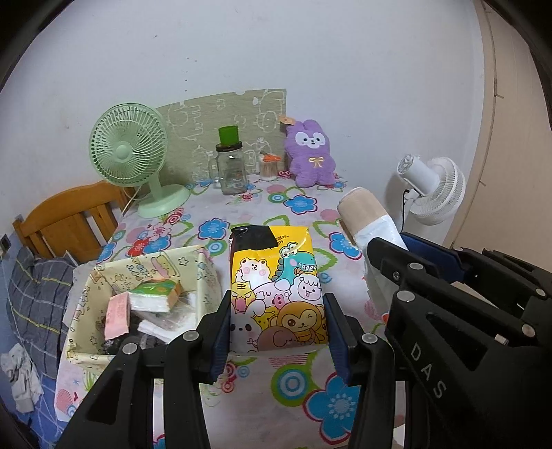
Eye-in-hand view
pixel <175, 154> depth	60.0cm
nearer the camera, pixel <331, 275> or pixel <331, 224>	pixel <331, 275>
pixel <355, 100> depth beyond pixel <353, 395>	38.4cm
pixel <255, 385> camera range	21.6cm
pixel <337, 283> depth value	33.3cm
3D dist pixel <331, 224> to pixel <355, 100>	49.0cm
